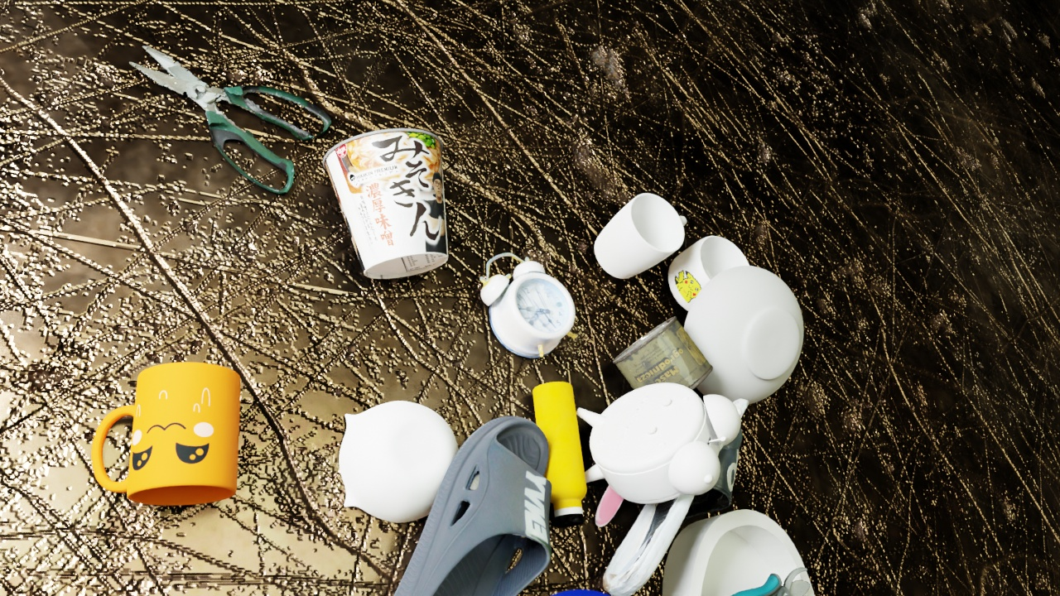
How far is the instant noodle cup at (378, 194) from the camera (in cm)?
77.5
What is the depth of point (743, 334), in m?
0.895
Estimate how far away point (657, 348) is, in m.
0.838
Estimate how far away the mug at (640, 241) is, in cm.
95.1
